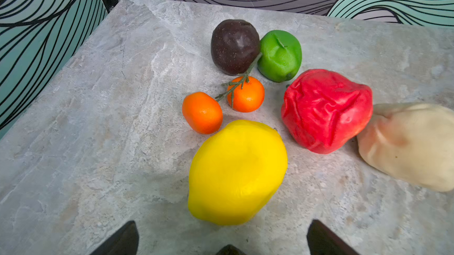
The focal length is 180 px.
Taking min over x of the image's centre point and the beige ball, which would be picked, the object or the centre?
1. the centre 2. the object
1
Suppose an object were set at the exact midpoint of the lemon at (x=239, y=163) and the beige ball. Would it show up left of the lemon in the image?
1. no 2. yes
1
